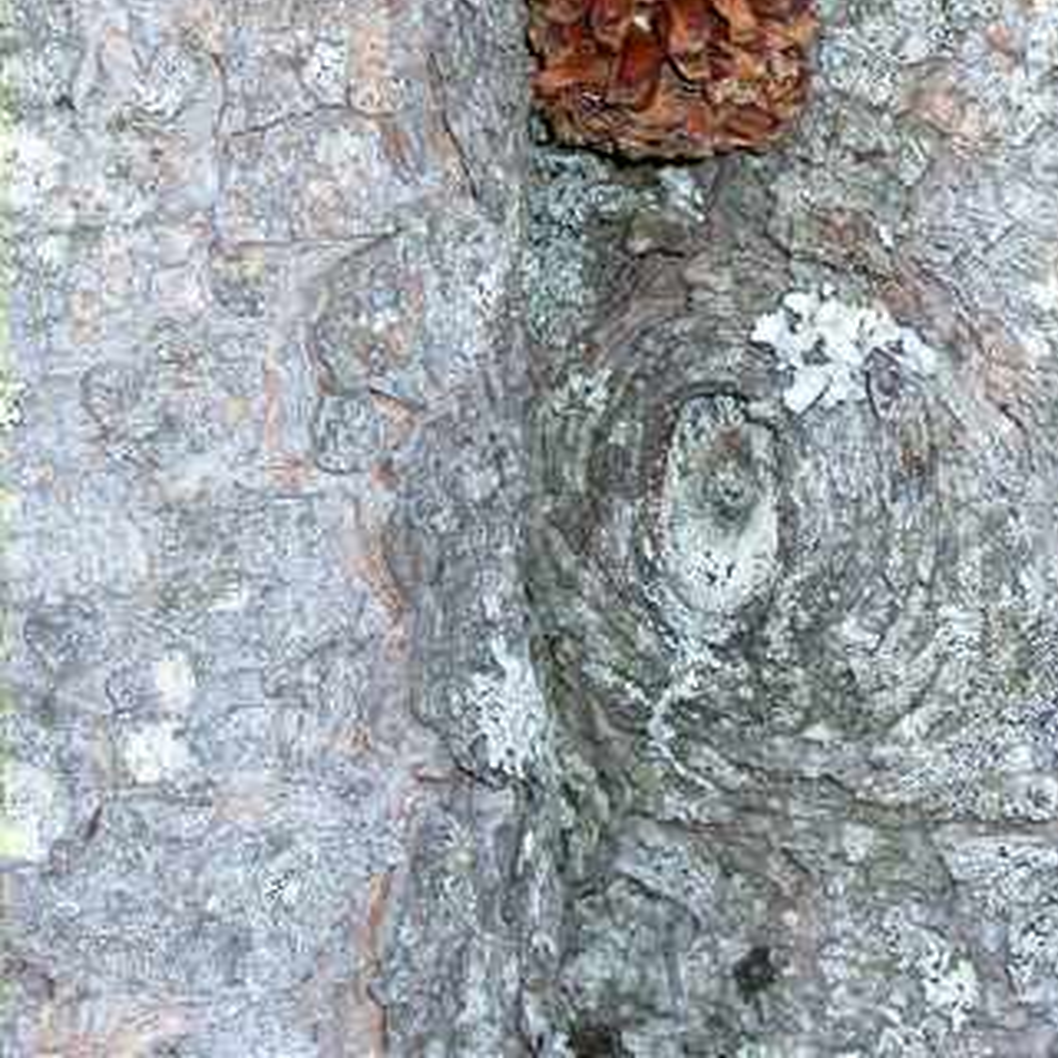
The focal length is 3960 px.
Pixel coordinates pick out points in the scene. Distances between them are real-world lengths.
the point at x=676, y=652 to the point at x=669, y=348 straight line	2 inches
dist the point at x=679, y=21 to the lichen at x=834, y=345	2 inches
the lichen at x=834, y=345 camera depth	26 inches
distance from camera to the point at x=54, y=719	24 inches
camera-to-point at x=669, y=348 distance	26 inches
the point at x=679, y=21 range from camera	26 inches
